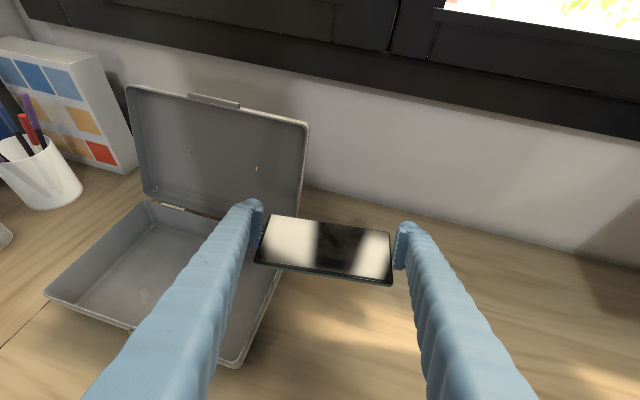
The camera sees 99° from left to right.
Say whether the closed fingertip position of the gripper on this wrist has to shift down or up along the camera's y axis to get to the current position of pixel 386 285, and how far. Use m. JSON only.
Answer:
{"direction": "down", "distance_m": 0.051}

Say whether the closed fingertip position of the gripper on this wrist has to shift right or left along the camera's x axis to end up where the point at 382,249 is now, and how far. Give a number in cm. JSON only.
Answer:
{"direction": "right", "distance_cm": 6.0}

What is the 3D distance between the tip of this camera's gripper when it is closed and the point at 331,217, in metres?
0.21

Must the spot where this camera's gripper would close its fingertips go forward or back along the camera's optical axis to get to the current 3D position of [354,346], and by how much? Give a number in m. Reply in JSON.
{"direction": "forward", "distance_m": 0.057}

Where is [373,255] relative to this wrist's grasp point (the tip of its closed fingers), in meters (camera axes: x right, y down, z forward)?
(0.048, 0.025, -0.005)

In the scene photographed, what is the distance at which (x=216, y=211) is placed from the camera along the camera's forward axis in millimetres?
427

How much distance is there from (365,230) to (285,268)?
10.3 centimetres

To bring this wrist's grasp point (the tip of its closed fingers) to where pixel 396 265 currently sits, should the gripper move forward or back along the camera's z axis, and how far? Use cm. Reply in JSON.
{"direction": "back", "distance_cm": 3.6}

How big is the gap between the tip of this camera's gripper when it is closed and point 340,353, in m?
0.17

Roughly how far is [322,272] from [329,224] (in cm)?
6.3

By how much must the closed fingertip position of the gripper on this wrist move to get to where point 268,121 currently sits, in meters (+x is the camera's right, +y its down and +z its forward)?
(-0.076, -0.137, 0.055)

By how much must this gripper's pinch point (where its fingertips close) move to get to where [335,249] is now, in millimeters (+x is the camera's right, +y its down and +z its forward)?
(8, 19, -4)

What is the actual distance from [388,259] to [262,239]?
0.450 feet

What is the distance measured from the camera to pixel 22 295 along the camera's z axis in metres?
0.37

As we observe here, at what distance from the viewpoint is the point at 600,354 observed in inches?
14.97

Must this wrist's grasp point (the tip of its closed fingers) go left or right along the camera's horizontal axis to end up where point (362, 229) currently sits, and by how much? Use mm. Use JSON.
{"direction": "right", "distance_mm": 40}

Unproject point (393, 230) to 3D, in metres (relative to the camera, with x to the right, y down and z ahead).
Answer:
(0.136, 0.056, 0.507)

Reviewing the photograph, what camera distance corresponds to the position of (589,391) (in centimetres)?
34.6

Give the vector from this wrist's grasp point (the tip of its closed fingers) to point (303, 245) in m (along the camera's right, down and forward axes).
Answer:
(-0.027, 0.014, -0.004)

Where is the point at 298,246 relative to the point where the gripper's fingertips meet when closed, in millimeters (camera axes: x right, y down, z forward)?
(-32, 15, -6)
